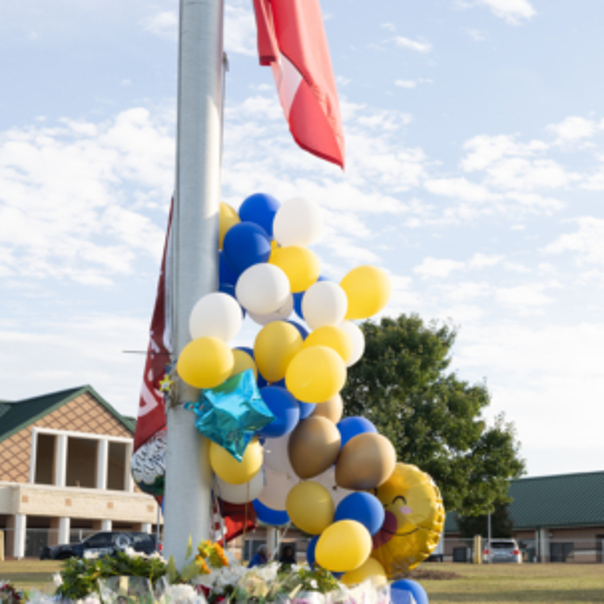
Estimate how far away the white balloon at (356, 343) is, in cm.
748.4
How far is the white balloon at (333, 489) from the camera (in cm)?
711.7
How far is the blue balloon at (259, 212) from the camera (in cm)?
759.0
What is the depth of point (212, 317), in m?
6.438
